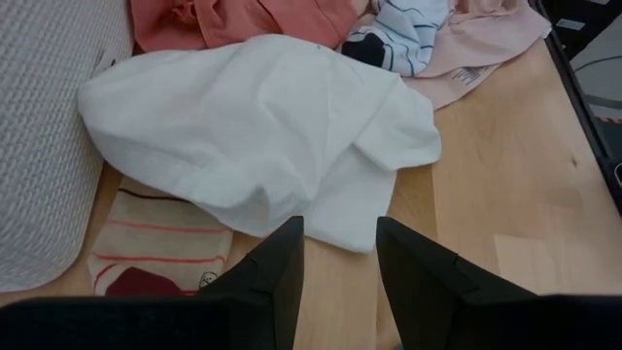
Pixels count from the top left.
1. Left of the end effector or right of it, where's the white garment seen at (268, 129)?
For the white garment seen at (268, 129), it's left.
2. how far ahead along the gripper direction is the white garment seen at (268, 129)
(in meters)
0.089 m in the pointing direction.
